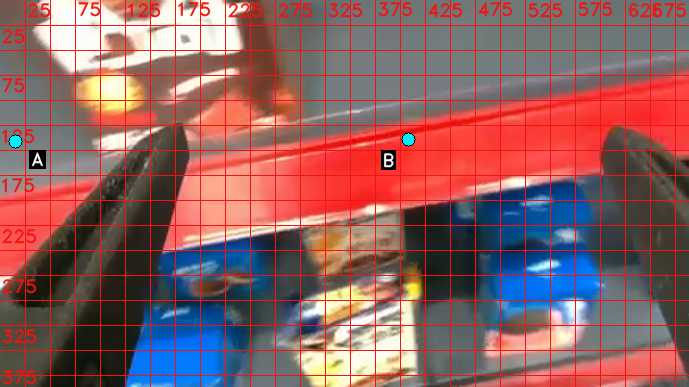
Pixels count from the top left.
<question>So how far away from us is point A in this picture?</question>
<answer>245 mm</answer>
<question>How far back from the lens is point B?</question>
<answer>232 mm</answer>
